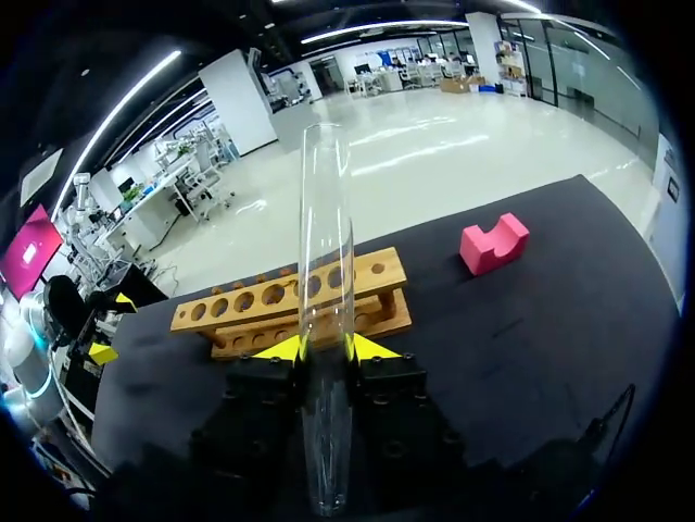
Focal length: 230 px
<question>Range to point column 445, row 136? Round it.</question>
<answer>Estimated at 96 in.</answer>
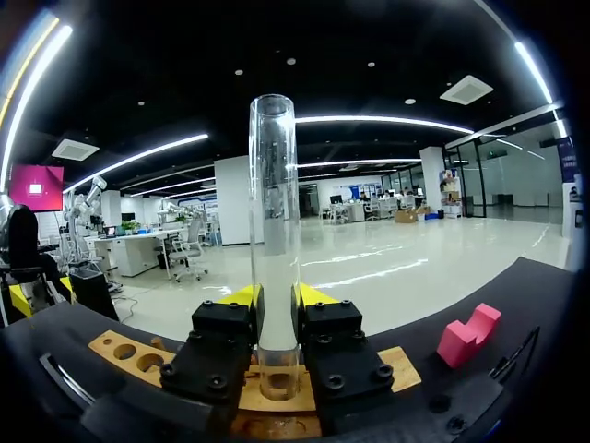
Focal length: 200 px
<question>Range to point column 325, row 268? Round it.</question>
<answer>Estimated at 106 in.</answer>
